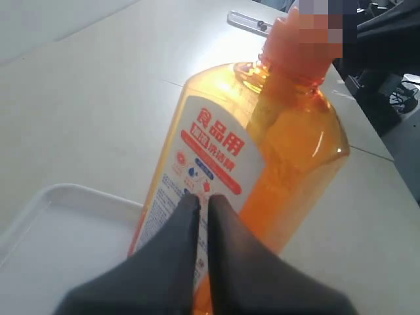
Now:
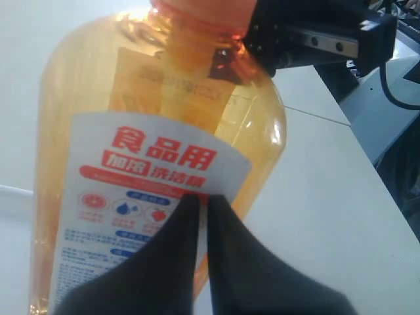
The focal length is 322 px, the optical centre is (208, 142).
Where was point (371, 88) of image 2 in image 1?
[414, 125]
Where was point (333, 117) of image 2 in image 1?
[375, 151]
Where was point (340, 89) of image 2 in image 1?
[381, 124]
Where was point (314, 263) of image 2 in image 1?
[356, 287]
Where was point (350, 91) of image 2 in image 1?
[392, 127]
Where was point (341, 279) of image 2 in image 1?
[381, 305]
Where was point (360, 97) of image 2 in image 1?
[403, 133]
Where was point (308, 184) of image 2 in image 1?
[350, 214]
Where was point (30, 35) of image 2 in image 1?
[105, 63]
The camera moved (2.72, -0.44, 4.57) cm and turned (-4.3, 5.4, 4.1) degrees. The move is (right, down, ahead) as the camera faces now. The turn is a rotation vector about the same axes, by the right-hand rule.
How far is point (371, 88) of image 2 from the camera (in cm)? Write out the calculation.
Same point in image 1: (414, 125)
Lens distortion: small
Corrected for the turn = (414, 125) rotated by (4.3, -5.4, -4.1) degrees = (373, 89)
Disparity in x = 373 - 371 = 2 px, too small to triangulate
Estimated depth: about 106.6 cm
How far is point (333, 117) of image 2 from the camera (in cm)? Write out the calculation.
Same point in image 1: (375, 151)
Lens distortion: small
Corrected for the turn = (375, 151) rotated by (4.3, -5.4, -4.1) degrees = (338, 117)
Disparity in x = 338 - 333 = 5 px, too small to triangulate
Estimated depth: about 62.3 cm
